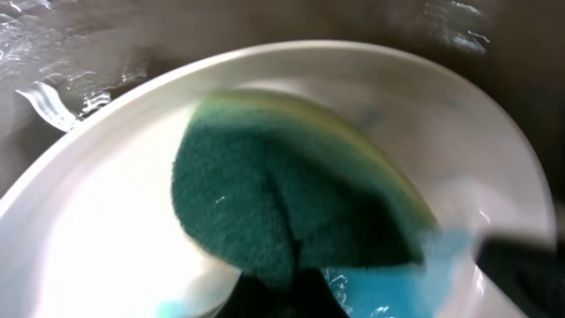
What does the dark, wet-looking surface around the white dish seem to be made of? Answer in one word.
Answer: metal
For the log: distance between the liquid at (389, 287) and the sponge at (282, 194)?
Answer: 6.4 centimeters
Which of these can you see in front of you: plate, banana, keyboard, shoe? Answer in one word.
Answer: plate
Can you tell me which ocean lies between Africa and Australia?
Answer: The Indian Ocean lies between Africa and Australia.
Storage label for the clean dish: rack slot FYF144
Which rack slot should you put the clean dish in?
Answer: rack slot FYF144
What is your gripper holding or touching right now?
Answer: a green and yellow sponge
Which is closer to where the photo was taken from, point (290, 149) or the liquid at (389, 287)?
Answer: Point (290, 149) is closer.
